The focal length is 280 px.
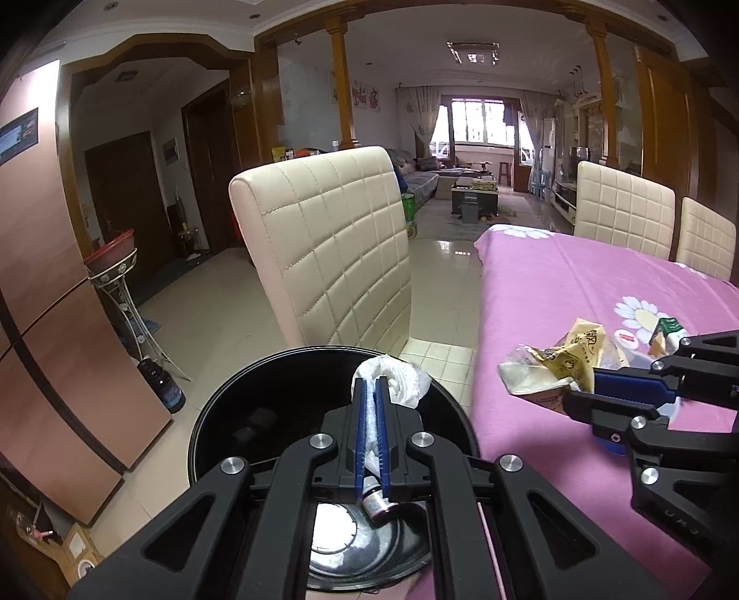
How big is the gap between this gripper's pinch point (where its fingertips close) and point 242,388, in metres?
0.156

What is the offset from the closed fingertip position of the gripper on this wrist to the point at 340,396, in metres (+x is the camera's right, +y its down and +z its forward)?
(-0.031, 0.052, 0.160)

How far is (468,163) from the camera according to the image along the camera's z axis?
4961mm

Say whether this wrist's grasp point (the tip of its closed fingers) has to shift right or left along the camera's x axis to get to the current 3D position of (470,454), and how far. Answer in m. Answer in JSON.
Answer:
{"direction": "right", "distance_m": 0.076}

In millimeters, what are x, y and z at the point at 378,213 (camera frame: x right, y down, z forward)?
(16, -189, 513)

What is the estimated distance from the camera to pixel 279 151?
2.198 m

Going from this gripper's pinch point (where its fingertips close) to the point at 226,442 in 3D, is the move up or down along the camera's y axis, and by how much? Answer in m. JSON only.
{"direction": "down", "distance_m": 0.077}

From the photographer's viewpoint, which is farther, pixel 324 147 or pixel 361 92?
pixel 361 92

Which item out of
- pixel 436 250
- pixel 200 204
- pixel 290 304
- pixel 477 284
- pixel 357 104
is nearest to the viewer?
pixel 290 304

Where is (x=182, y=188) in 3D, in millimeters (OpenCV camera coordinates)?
(-2373, -1598, 2771)

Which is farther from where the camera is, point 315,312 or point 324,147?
point 324,147

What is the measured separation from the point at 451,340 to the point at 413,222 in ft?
5.487

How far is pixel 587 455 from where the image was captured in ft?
0.511

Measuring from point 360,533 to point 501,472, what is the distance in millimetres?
357

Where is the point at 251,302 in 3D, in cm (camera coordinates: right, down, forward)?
(-91.4, -9.1, 205.7)

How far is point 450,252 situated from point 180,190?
334.2 cm

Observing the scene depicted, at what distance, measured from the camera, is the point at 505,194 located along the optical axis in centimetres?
448.8

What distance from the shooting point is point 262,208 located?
27.8cm

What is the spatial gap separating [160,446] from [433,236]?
2.864 meters

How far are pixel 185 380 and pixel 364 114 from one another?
4258 mm

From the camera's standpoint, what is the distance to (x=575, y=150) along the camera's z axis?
3014 millimetres

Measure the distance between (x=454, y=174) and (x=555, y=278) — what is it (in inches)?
184.97

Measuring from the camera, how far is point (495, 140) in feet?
14.809

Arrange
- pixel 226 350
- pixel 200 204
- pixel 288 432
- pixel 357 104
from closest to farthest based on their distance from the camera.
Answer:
pixel 288 432, pixel 226 350, pixel 200 204, pixel 357 104

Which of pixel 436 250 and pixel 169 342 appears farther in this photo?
pixel 436 250

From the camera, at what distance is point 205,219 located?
294.7cm

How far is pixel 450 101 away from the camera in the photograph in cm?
432.2
